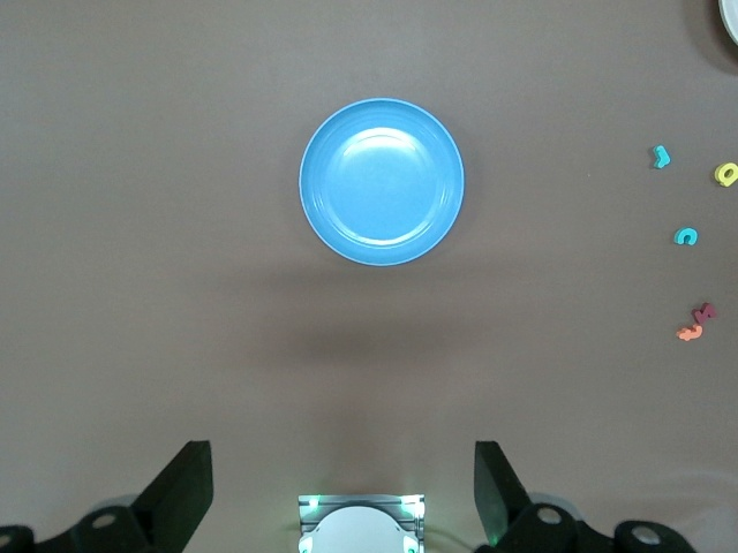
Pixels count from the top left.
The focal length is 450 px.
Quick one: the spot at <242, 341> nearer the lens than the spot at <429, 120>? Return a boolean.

False

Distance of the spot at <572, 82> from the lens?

~525 mm

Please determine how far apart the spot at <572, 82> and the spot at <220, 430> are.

~658 mm

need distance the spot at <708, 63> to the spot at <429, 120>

~336 mm

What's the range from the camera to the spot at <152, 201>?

~561 mm

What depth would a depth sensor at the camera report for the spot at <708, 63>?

~521 mm

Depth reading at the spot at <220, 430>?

~651 mm

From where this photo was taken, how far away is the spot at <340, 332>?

~609 mm

